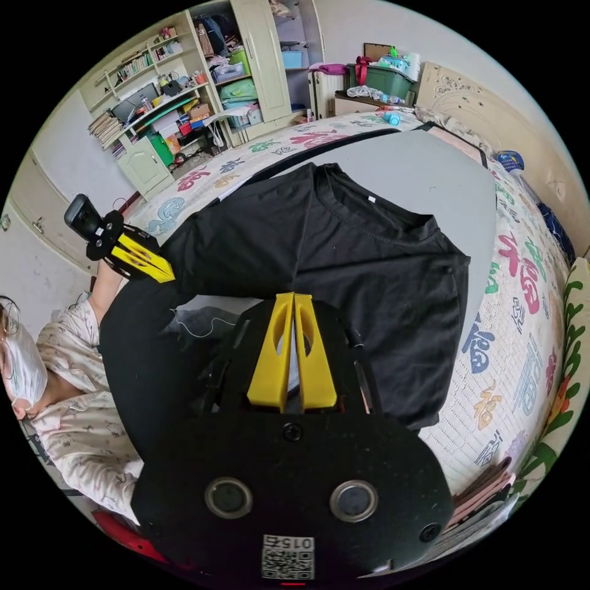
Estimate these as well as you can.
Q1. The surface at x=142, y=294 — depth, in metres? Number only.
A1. 0.303

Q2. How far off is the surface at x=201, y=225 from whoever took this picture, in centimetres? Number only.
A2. 32.2

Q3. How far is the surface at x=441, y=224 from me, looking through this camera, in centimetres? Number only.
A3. 29.9

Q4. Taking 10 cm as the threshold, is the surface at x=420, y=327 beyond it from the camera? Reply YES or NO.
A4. YES

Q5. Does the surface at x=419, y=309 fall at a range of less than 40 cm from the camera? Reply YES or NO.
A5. YES

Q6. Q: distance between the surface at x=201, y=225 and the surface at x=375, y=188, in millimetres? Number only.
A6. 421

